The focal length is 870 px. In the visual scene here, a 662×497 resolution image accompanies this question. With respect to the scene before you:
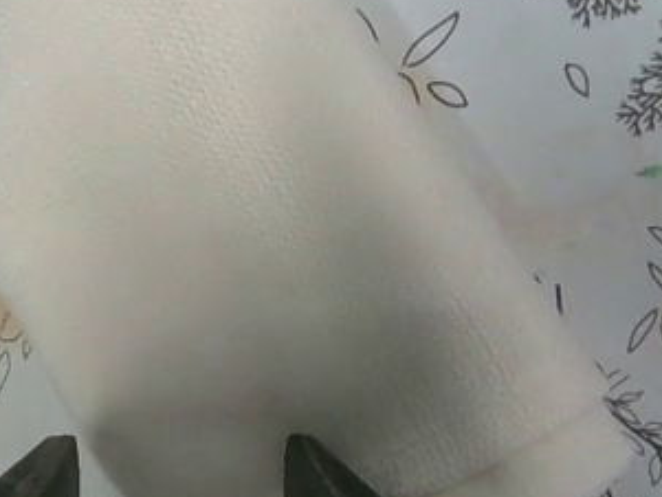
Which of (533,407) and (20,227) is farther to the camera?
(20,227)

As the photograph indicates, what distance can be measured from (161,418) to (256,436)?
0.02 m

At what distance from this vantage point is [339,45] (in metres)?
0.14

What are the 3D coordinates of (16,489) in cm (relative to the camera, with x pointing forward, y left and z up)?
(10.6, 4.1, -3.1)

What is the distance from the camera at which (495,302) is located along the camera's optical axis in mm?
130

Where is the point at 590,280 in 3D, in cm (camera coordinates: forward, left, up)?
(14.3, -4.0, -0.5)

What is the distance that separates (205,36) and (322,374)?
0.06 metres

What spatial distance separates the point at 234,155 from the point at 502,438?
58mm

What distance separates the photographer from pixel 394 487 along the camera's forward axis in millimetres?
132

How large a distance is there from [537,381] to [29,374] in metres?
0.10

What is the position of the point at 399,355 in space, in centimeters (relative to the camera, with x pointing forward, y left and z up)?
(13.1, -1.0, -1.6)

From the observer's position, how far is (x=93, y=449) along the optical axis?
0.15 metres

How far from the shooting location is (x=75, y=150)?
14.5 centimetres

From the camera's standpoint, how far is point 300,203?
0.441ft

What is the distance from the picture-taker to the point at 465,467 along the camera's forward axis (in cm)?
12.8

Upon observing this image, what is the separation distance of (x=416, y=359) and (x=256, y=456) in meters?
0.03

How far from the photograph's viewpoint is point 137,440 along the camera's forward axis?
0.15m

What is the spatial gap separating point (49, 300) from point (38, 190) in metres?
0.02

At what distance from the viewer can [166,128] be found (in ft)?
0.46
